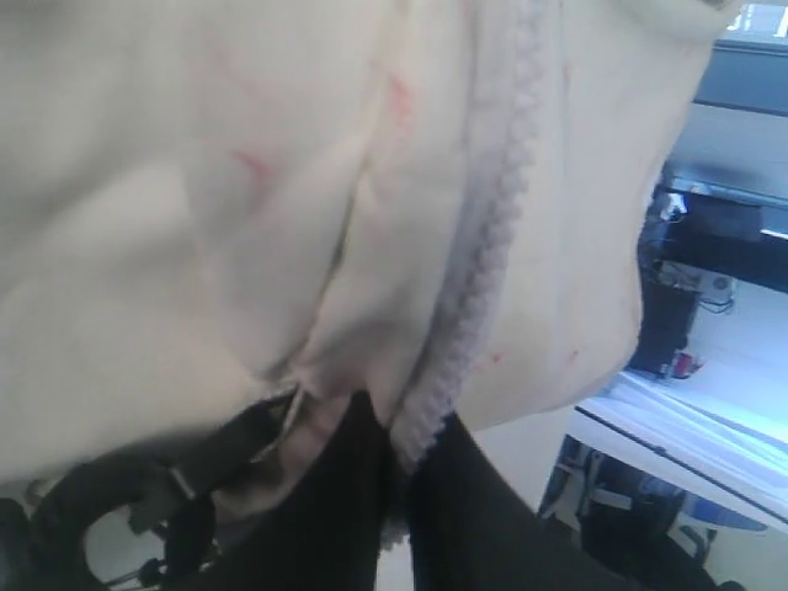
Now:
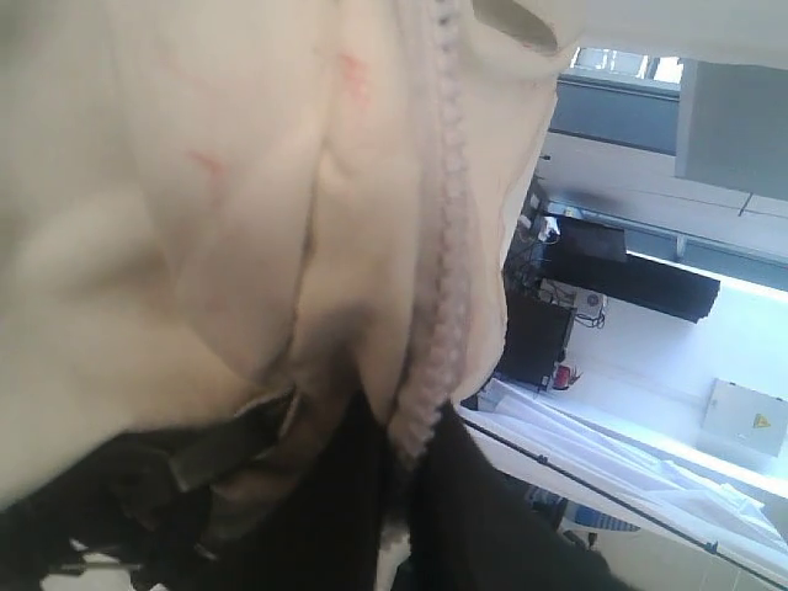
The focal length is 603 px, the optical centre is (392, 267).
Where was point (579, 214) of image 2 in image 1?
[706, 190]
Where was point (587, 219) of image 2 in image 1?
[716, 195]
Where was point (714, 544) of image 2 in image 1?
out of view
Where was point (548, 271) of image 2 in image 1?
[670, 252]
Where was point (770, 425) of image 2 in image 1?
out of view
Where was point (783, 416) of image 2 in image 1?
out of view
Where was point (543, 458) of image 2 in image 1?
[660, 449]
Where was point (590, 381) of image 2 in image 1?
[714, 369]
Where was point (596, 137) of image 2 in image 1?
[729, 104]
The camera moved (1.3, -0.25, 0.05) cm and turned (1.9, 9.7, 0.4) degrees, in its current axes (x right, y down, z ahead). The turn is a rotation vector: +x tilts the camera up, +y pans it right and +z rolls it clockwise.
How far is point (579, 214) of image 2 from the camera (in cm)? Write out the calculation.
Match in image 1: (706, 190)
Lens distortion: small
With the camera's turn undone = (706, 190) rotated by (-1.9, -9.7, -0.4) degrees = (584, 213)
Parallax in x = 584 - 579 = 5 px, too small to triangulate
Depth ~ 337.0 cm
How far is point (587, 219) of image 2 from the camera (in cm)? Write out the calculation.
Match in image 1: (716, 195)
Lens distortion: small
With the camera's turn undone = (716, 195) rotated by (-1.9, -9.7, -0.4) degrees = (593, 218)
Parallax in x = 593 - 587 = 6 px, too small to triangulate
Depth ~ 335.8 cm
